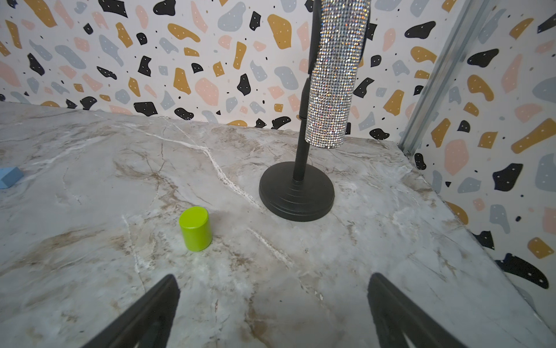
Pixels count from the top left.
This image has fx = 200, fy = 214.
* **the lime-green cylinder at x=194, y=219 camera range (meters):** 0.202
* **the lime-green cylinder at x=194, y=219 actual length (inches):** 1.8
